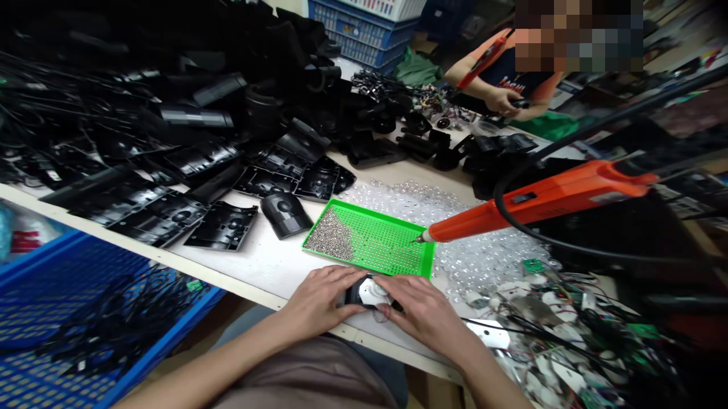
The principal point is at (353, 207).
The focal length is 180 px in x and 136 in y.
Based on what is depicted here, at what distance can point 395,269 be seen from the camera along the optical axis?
1.158ft

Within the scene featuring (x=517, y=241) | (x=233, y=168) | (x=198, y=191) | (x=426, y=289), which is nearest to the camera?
(x=426, y=289)

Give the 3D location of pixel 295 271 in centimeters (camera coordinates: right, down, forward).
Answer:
(-10.3, 15.1, 32.1)

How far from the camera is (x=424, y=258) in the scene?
0.37m

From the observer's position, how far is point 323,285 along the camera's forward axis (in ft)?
0.86

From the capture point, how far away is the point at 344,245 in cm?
35.0

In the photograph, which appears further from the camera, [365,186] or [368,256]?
[365,186]

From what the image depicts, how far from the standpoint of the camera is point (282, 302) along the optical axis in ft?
0.93

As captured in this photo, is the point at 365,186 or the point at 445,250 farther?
the point at 365,186

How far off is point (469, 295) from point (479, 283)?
0.157ft

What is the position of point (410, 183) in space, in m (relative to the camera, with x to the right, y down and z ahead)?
(0.161, -0.087, 0.509)

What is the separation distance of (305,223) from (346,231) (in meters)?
0.08

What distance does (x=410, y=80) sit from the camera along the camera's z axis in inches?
67.88

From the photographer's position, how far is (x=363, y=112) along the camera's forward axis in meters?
0.54

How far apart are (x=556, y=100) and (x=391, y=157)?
145.17 inches

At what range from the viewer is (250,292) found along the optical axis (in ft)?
0.93

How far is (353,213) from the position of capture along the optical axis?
0.40 meters

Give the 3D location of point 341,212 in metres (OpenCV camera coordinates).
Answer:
(-0.027, 0.015, 0.395)

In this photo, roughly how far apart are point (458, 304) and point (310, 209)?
1.284ft

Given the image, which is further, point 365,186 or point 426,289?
point 365,186

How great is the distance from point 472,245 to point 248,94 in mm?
600

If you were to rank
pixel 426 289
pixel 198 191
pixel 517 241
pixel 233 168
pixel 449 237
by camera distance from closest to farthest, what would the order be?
pixel 449 237
pixel 426 289
pixel 198 191
pixel 233 168
pixel 517 241

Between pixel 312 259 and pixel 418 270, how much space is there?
0.21m
